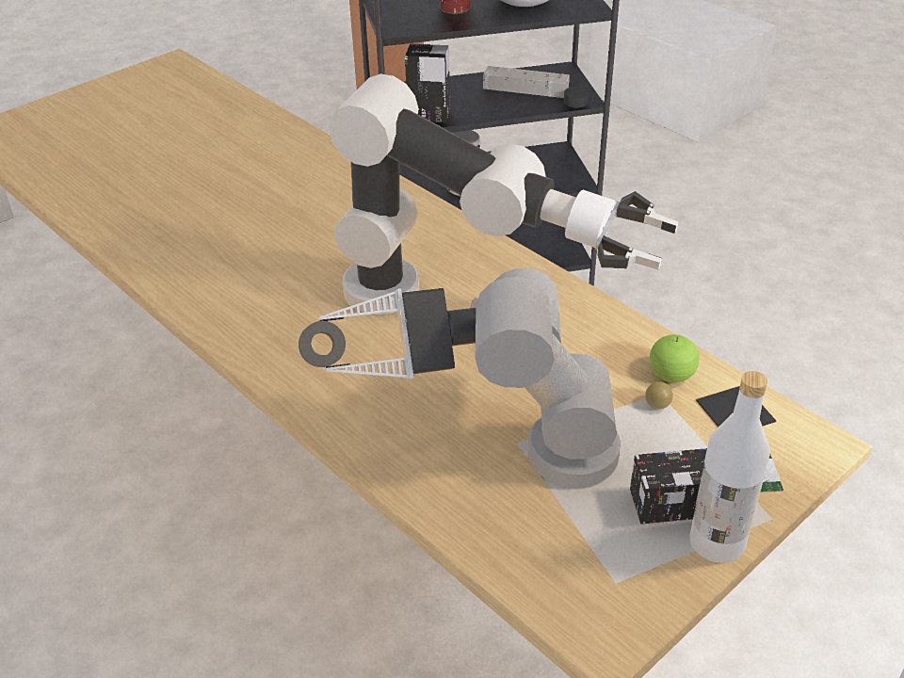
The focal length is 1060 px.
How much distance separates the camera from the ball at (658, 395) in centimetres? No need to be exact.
162 cm.
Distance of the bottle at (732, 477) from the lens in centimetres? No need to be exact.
132 cm.
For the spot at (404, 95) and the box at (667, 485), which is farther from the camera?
The spot at (404, 95).
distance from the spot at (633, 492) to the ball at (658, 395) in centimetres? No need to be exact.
19 cm.
